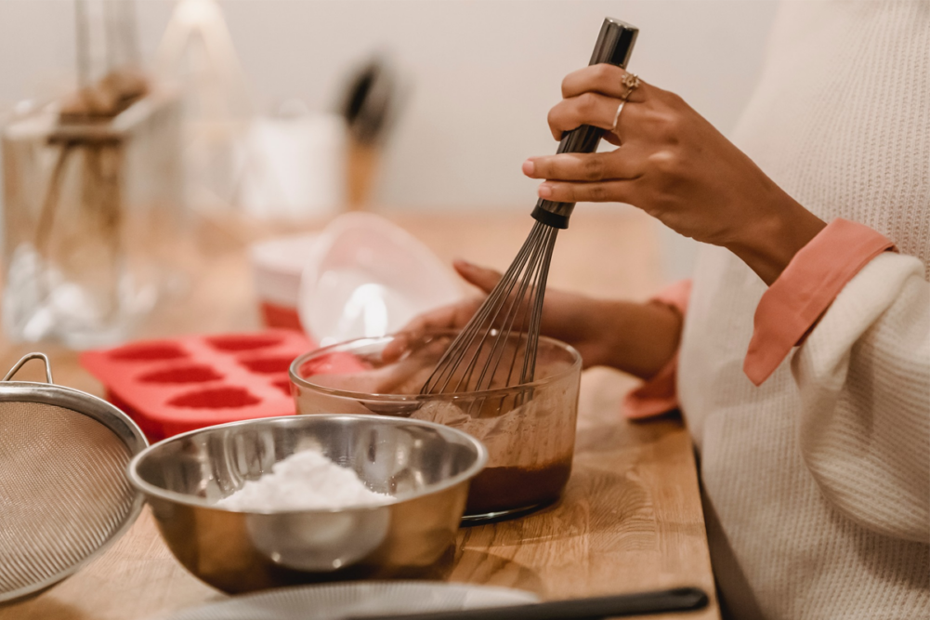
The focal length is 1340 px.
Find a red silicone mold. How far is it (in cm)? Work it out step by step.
Location: (200, 378)
Opposite edges: (105, 386), (313, 347)
Span in pixels = √((313 - 105)² + (386 - 347)²) = 212 px
Physical span ≈ 17.9 cm
Distance from the camera = focal length × physical span / span in pixels = 1340 × 17.9 / 212 = 113.1 cm
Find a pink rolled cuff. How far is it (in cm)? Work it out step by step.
Location: (808, 291)
Opposite edges: (743, 370), (864, 224)
Span in pixels = √((864 - 743)² + (370 - 224)²) = 190 px
Physical span ≈ 11.9 cm
Distance from the camera = focal length × physical span / span in pixels = 1340 × 11.9 / 190 = 83.9 cm
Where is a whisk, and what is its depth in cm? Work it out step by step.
Location: (527, 277)
Opposite edges: (474, 389), (630, 26)
Span in pixels = √((630 - 474)² + (389 - 26)²) = 395 px
Physical span ≈ 26.9 cm
Distance from the camera = focal length × physical span / span in pixels = 1340 × 26.9 / 395 = 91.3 cm
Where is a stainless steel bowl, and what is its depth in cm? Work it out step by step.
Location: (310, 534)
Opposite edges: (149, 504), (467, 493)
Span in pixels = √((467 - 149)² + (504 - 493)²) = 318 px
Physical span ≈ 17.7 cm
Distance from the camera = focal length × physical span / span in pixels = 1340 × 17.7 / 318 = 74.6 cm
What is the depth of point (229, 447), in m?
0.810
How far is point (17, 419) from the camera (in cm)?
83.1
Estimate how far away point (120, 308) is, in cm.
139.0
